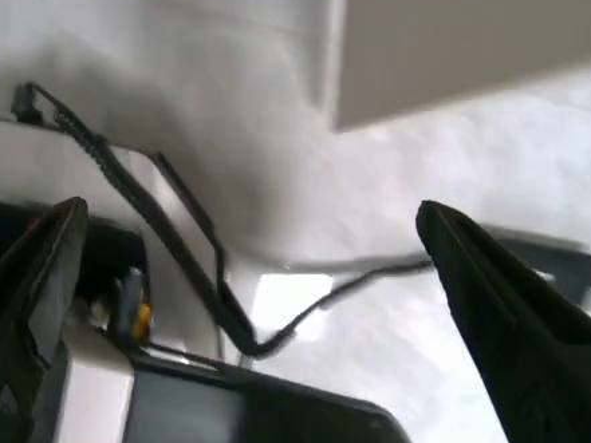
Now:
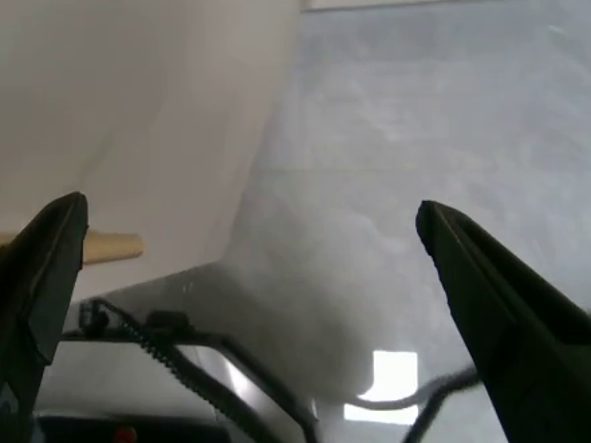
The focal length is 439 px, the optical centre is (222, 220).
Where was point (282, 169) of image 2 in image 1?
[284, 25]
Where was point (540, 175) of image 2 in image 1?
[518, 94]
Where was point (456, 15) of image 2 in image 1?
out of view
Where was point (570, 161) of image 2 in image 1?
[547, 87]
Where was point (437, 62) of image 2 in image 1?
out of view
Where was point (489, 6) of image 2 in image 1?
out of view
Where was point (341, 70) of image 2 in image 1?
out of view
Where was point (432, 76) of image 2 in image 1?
out of view
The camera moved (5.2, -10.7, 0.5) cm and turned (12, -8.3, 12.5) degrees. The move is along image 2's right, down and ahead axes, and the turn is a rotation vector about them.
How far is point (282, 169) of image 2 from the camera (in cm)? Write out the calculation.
Same point in image 1: (284, 25)
Lens distortion: small
Corrected for the turn = (284, 25) rotated by (-12, 8.3, -12.5) degrees = (311, 108)
Parallax in y = 108 − 169 = -61 px
Pixels from centre = 108 − 220 = -112 px
Depth = (focal length × move down − pixels from centre × move ahead) ÷ parallax = (439 × (-10.7) − (-112) × 0.5) ÷ (-61) = (-4697.3 − (-56)) ÷ (-61) = -4641.3 ÷ (-61) = 76.1 cm
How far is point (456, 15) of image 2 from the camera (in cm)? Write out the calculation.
Same point in image 1: out of view, so can't triangulate
Estimated depth ≈ 71.9 cm
